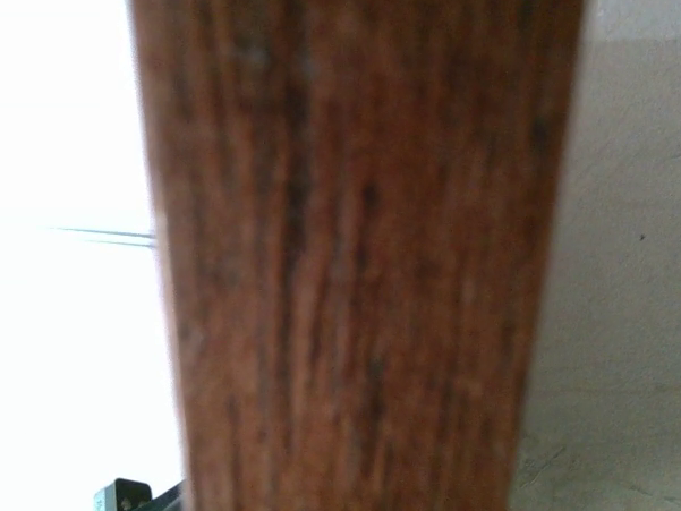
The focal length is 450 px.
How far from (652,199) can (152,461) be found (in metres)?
0.76

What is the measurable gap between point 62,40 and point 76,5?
0.176ft

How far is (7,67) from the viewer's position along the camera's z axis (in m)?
0.54

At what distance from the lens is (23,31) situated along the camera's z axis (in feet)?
1.65

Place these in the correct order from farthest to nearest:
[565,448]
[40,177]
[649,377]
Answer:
[40,177] > [565,448] > [649,377]

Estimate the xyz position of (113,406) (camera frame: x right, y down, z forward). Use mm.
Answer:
(-368, 245, 714)

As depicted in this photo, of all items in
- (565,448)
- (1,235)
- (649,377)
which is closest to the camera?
(649,377)

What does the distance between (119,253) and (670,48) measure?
88.1 centimetres

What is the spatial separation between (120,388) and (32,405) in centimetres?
12.4

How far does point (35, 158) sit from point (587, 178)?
0.77 metres

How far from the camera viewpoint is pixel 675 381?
13.1 cm

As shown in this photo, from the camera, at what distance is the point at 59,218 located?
0.81 meters

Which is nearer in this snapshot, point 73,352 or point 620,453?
point 620,453

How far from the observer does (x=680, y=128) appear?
136 millimetres

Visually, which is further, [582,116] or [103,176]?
[103,176]

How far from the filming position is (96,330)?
29.95 inches

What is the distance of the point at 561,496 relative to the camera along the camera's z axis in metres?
0.16

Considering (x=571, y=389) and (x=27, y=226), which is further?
(x=27, y=226)

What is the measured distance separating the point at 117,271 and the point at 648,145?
33.74 inches

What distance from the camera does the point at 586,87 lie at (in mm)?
170

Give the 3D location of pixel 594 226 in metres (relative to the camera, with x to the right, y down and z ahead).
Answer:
(0.093, -0.011, 0.162)

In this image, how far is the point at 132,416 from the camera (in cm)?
71.5

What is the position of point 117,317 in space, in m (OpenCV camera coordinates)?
(-0.398, 0.111, 0.783)
